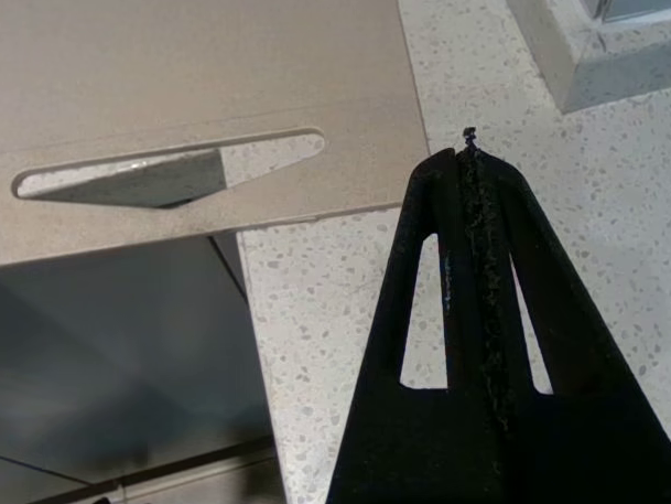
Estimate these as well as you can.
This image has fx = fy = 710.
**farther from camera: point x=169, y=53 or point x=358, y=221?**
point x=169, y=53

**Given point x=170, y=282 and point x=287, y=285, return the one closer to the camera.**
point x=287, y=285

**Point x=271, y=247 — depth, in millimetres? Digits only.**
334

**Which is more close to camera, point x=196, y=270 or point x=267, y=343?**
point x=267, y=343

